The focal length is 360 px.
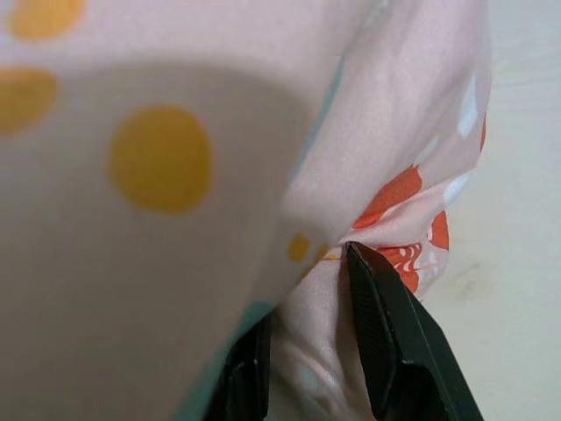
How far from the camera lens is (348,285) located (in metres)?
0.10

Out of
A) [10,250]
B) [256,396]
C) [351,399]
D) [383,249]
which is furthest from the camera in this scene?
[383,249]

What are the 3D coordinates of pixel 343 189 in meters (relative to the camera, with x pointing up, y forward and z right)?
(0.004, 0.072, 0.012)

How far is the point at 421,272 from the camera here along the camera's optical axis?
4.87 inches

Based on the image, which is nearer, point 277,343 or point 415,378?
point 415,378

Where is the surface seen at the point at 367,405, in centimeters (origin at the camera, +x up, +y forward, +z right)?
(-5.2, 9.3, 2.3)

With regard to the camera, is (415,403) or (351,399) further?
(351,399)

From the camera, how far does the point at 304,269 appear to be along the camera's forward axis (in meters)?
0.08

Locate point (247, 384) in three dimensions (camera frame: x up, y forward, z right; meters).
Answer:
(-0.035, 0.071, -0.007)

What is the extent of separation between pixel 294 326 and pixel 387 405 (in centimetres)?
2.9

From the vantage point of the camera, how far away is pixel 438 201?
0.378ft

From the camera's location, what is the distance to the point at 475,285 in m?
0.15

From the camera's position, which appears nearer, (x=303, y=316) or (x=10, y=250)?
(x=10, y=250)

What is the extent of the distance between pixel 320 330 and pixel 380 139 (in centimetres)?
5.2

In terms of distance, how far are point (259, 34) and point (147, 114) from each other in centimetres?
2.3

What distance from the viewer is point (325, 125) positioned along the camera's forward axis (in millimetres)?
69

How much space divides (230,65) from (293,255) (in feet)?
0.12

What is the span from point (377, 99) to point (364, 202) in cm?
2.2

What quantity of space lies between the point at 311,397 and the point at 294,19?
0.291 ft

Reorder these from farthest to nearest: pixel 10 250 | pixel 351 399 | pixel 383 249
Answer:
pixel 383 249 → pixel 351 399 → pixel 10 250

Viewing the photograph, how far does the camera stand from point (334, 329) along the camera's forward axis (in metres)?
0.10

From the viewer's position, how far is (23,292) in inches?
2.06

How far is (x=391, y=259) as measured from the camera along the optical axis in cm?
11.4
